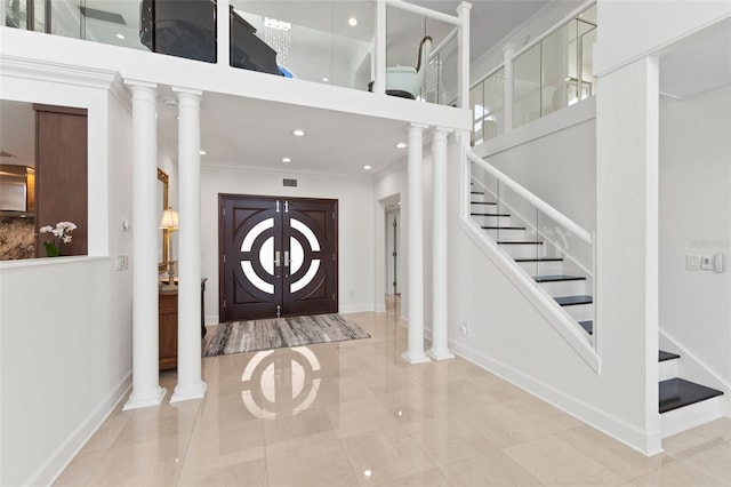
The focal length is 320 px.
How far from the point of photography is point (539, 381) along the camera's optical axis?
284 cm

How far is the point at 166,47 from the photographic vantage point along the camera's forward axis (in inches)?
113

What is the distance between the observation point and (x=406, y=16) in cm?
447

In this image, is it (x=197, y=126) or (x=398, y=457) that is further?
(x=197, y=126)

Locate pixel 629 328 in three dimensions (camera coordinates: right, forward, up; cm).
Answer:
(177, 216, -57)

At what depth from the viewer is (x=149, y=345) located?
270 cm

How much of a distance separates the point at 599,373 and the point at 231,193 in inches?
216

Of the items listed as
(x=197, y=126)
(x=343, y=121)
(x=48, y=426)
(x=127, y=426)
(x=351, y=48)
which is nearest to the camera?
(x=48, y=426)

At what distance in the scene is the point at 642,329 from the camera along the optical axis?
2084 millimetres

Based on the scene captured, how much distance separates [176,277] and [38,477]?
10.2ft

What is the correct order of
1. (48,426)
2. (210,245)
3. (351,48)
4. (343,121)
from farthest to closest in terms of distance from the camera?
(210,245)
(351,48)
(343,121)
(48,426)

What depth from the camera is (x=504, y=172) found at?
4.55 metres

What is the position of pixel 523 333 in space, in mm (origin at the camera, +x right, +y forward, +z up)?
(1480, 3018, -839)

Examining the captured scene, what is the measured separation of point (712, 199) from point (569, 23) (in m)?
3.08

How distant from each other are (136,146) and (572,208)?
4.31 metres

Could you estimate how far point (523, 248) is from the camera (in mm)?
3740

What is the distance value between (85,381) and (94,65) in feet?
7.70

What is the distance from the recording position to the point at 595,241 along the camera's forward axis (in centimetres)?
240

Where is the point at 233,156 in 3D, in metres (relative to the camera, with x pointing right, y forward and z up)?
(-2.02, 4.93, 1.34)

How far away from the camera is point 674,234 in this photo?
2.81 metres

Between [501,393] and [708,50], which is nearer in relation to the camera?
[708,50]

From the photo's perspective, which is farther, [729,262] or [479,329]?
[479,329]

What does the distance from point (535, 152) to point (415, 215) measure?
180 centimetres
